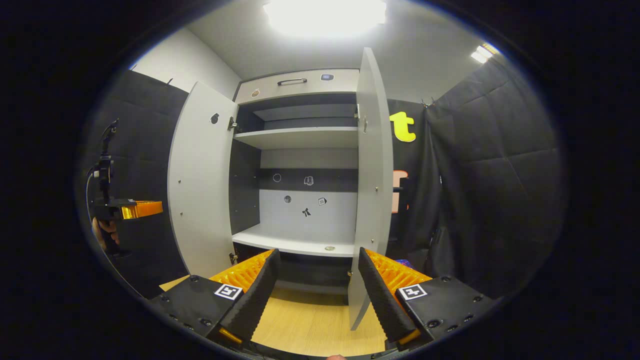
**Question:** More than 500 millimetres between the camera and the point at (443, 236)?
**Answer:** Yes.

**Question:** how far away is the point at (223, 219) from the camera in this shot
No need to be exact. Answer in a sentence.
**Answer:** I'd estimate 499 millimetres.

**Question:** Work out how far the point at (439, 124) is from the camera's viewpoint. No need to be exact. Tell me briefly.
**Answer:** Somewhere near 735 millimetres.

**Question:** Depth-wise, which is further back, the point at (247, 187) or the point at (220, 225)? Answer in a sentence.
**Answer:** The point at (247, 187) is further.

